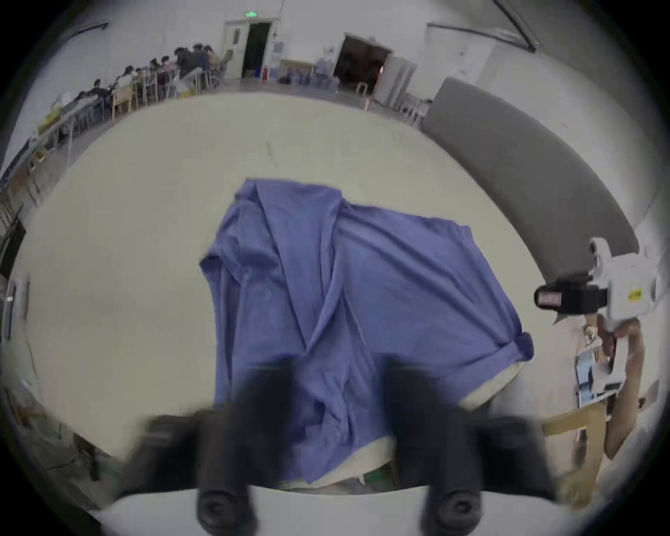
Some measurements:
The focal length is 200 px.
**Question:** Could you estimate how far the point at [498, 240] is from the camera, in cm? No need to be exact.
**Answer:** about 52 cm

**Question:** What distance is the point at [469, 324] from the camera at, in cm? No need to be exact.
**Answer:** about 22 cm

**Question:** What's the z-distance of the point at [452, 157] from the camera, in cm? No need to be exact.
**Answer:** about 96 cm

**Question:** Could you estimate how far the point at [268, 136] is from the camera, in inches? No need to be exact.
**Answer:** about 18 in

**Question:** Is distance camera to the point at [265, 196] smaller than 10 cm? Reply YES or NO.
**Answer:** NO

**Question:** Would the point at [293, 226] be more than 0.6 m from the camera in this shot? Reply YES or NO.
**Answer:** NO

